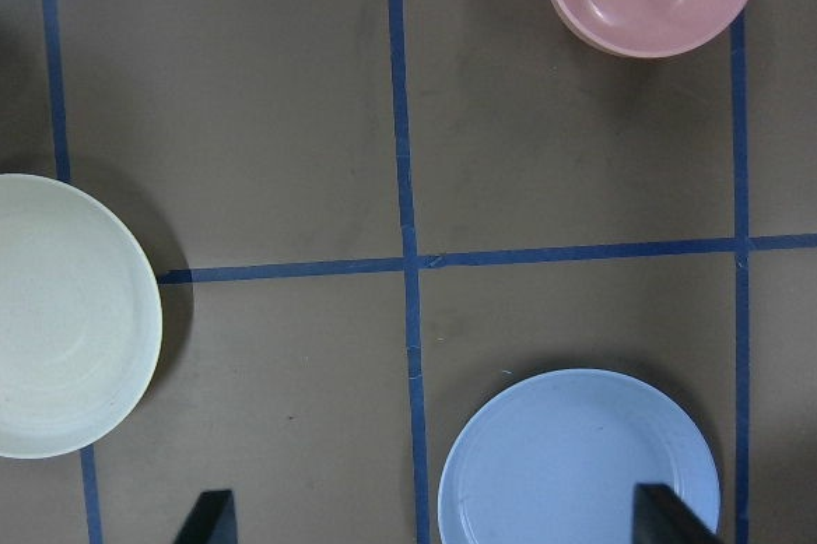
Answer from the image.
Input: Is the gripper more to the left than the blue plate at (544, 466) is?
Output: yes
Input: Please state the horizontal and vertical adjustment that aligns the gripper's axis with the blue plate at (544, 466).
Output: right: 0.106 metres, down: 0.122 metres
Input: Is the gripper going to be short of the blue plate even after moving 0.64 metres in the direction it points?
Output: no
